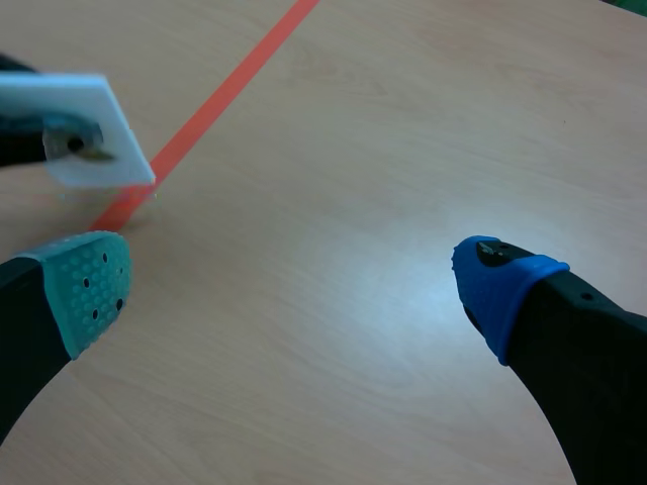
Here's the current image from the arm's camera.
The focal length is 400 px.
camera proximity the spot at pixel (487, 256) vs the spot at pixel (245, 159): The spot at pixel (487, 256).
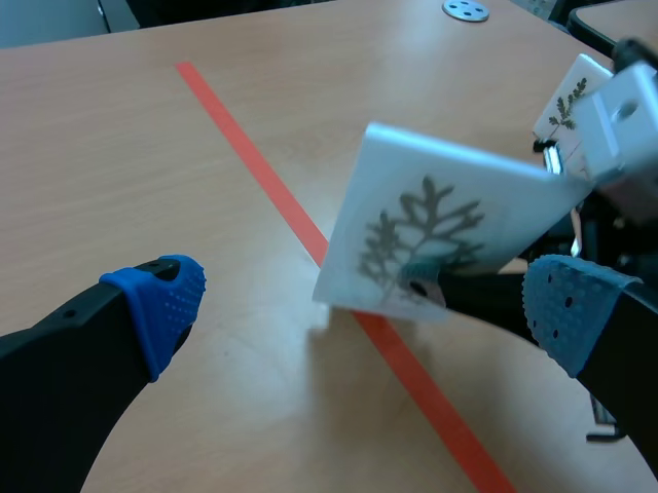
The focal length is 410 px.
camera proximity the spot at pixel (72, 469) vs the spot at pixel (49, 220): The spot at pixel (72, 469).
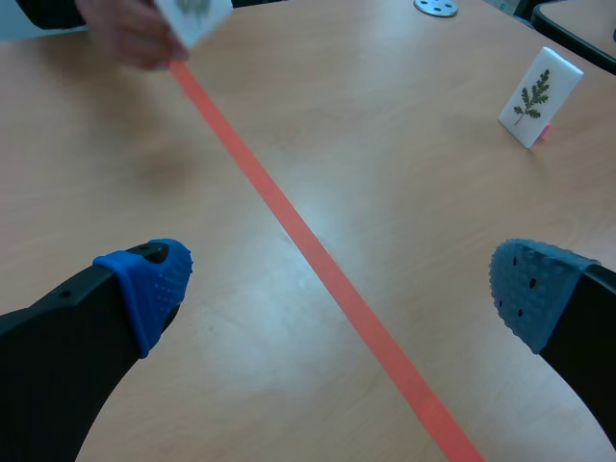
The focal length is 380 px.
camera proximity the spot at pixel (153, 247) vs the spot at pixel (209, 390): The spot at pixel (153, 247).
